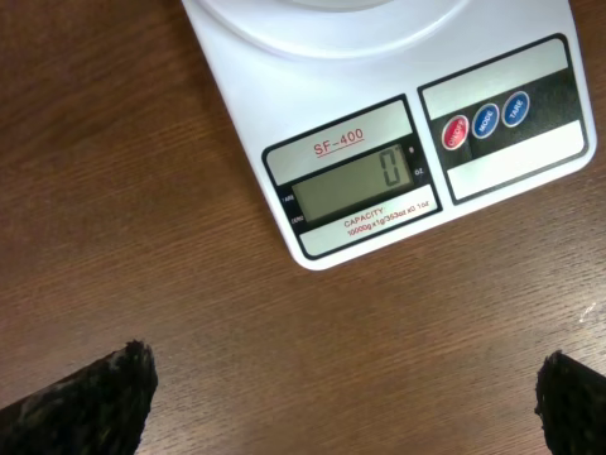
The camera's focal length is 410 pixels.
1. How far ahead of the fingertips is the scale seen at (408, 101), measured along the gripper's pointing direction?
11.4 centimetres
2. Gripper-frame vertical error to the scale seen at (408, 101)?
up 4.3 centimetres
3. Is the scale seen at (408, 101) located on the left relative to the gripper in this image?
no
